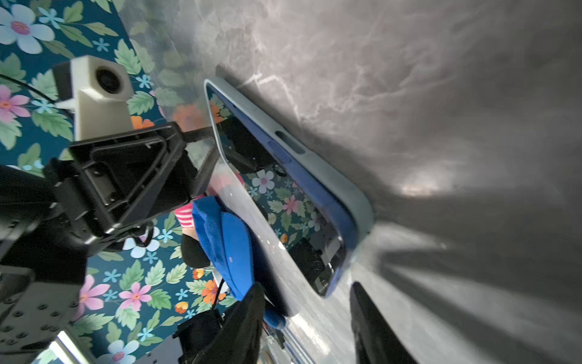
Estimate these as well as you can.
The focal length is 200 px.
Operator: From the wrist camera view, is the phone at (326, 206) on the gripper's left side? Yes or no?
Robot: No.
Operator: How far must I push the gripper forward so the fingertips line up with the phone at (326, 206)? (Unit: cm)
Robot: About 0.7 cm.
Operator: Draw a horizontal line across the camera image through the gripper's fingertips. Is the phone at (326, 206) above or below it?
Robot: Above.
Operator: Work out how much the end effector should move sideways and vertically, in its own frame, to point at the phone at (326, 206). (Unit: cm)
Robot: 1.0 cm to the right / 4.0 cm up.
